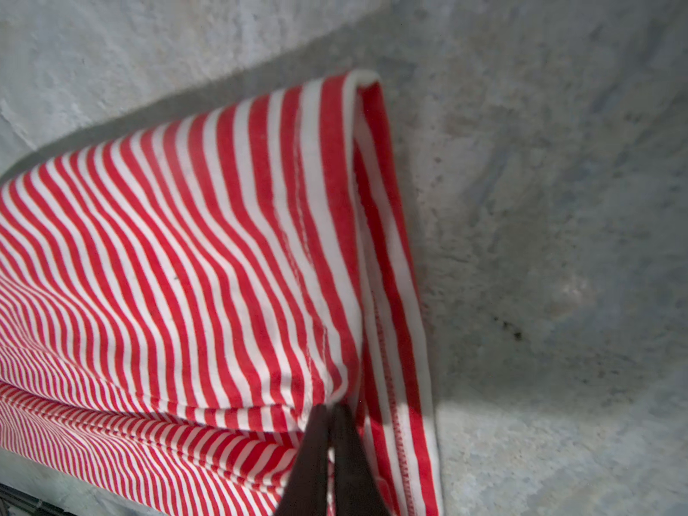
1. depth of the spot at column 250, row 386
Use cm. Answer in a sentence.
The z-distance from the camera to the spot at column 250, row 386 is 11.1 cm.
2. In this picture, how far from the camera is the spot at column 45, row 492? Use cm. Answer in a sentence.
From the lens, the spot at column 45, row 492 is about 33.5 cm away.
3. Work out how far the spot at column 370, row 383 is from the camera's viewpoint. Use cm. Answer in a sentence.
Measured from the camera, the spot at column 370, row 383 is 8.9 cm away.
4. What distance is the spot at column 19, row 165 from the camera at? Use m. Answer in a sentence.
The spot at column 19, row 165 lies at roughly 0.114 m from the camera.
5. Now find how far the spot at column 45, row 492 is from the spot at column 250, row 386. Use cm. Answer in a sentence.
The distance from the spot at column 250, row 386 to the spot at column 45, row 492 is 45.5 cm.
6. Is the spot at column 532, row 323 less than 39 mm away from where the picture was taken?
no
